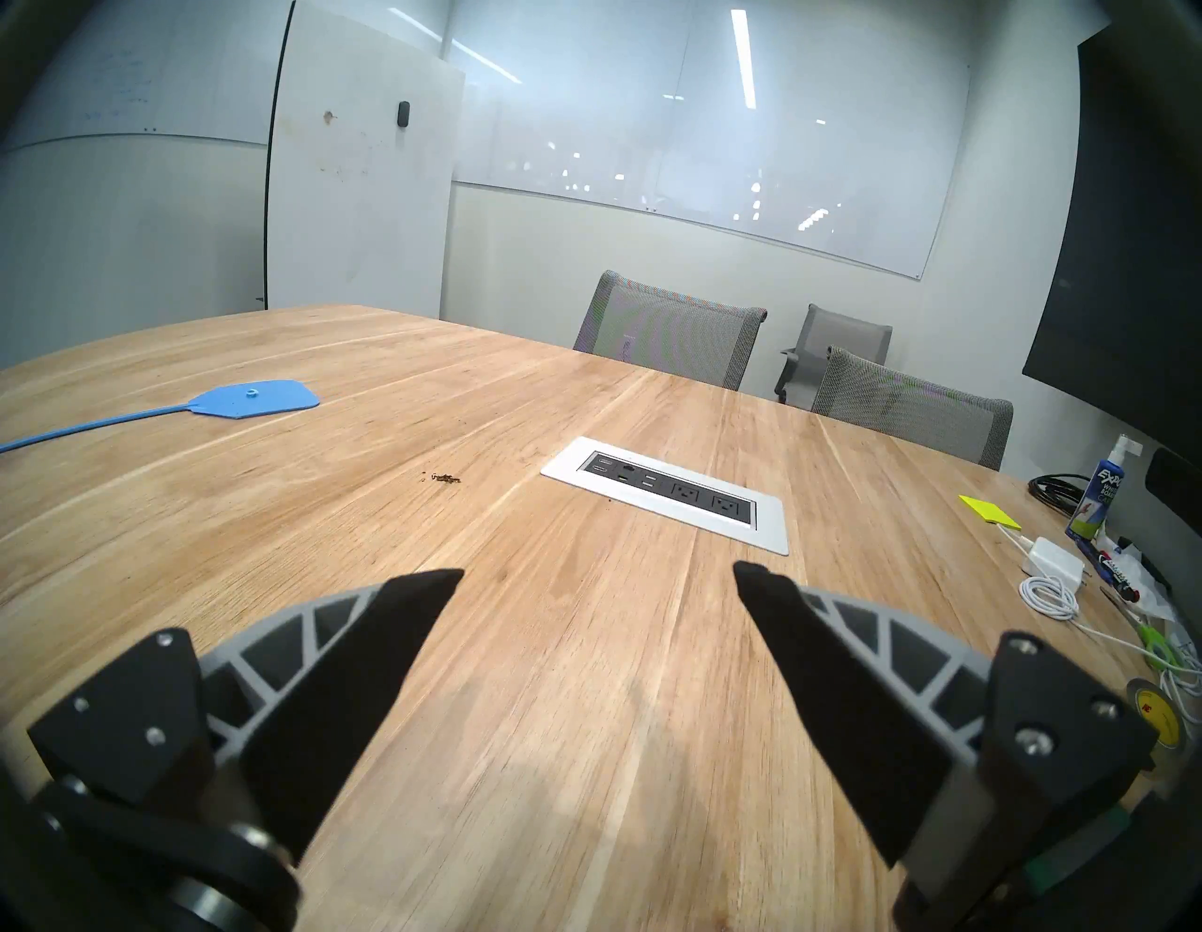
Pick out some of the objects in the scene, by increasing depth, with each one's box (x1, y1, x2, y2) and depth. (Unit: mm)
- blue fly swatter: [0, 380, 319, 453]; 468 mm
- power outlet panel: [581, 451, 752, 526]; 469 mm
- gray mesh chair: [811, 347, 1014, 471]; 962 mm
- gray mesh chair: [574, 271, 767, 389]; 1180 mm
- whiteboard: [266, 0, 463, 318]; 1973 mm
- whiteboard: [448, 0, 973, 278]; 2068 mm
- gray mesh chair: [775, 303, 893, 410]; 2318 mm

